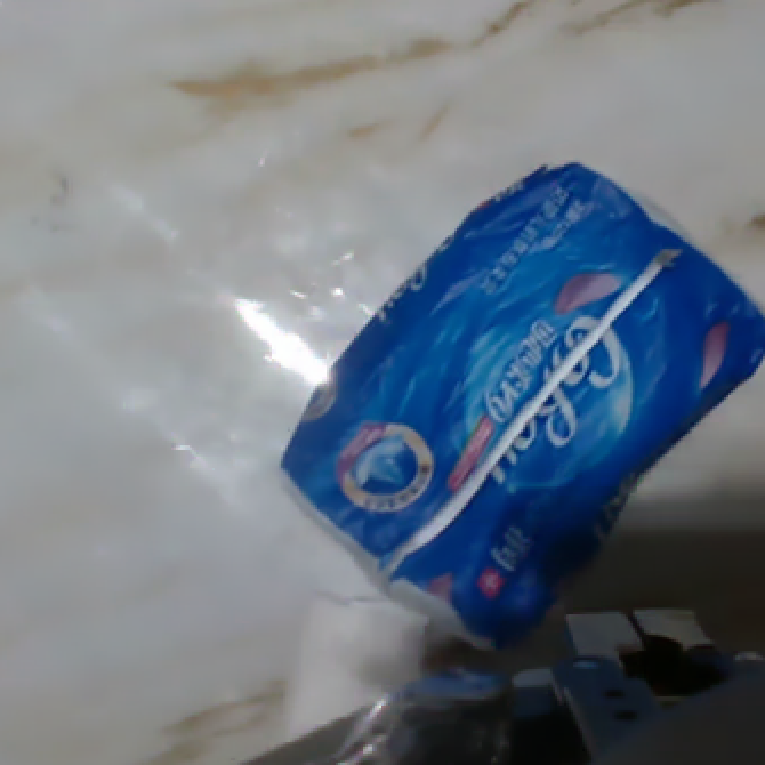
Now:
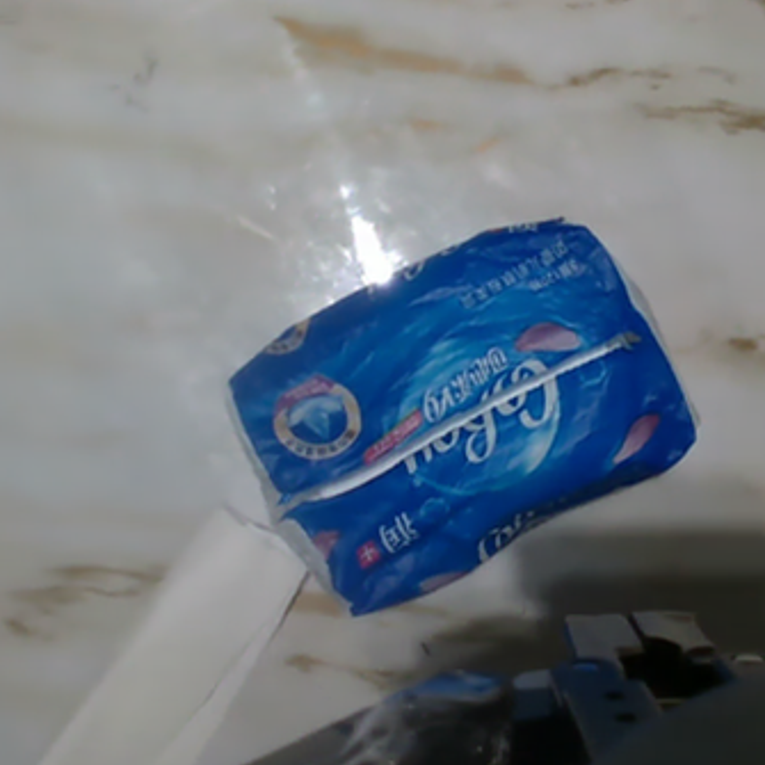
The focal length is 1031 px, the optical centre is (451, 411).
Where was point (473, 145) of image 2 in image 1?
[419, 131]
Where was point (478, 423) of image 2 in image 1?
[550, 404]
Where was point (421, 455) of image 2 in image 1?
[505, 461]
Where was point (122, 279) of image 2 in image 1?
[121, 409]
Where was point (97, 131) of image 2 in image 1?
[34, 270]
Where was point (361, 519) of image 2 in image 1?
[470, 550]
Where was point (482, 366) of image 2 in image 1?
[532, 345]
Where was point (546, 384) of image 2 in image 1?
[604, 336]
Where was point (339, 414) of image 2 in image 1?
[404, 454]
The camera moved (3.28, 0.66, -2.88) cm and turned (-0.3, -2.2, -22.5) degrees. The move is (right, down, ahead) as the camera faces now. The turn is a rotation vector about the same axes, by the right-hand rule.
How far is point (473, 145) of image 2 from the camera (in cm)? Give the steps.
Same point in image 1: (419, 131)
Lens distortion: small
Corrected for the turn = (419, 131) rotated by (0.3, 2.2, 22.5) degrees = (569, 142)
Shift in x = 569 - 473 = 96 px
Pixels from centre = 569 - 451 = 118 px
Depth = (focal length * move right - pixels from centre * move ahead) / shift = (1031 * 3.28 - 118 * (-2.88)) / 96 = (3381.68 - (-339.84)) / 96 = 3721.52 / 96 = 38.8 cm
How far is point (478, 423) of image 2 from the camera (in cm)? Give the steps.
Same point in image 1: (550, 404)
Lens distortion: small
Corrected for the turn = (550, 404) rotated by (0.3, 2.2, 22.5) degrees = (585, 445)
Shift in x = 585 - 478 = 107 px
Pixels from centre = 585 - 451 = 134 px
Depth = (focal length * move right - pixels from centre * move ahead) / shift = (1031 * 3.28 - 134 * (-2.88)) / 107 = (3381.68 - (-385.92)) / 107 = 3767.6 / 107 = 35.2 cm
